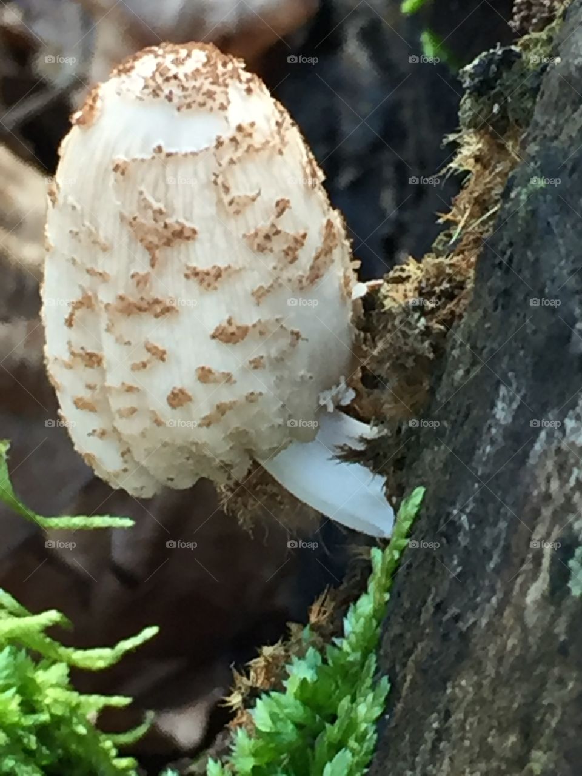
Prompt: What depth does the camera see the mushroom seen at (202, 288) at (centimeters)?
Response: 8.0

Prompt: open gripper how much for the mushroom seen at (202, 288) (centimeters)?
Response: 1.9

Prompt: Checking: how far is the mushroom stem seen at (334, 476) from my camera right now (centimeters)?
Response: 9.2

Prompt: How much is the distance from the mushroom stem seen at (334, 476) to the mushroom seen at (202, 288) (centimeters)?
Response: 1.9

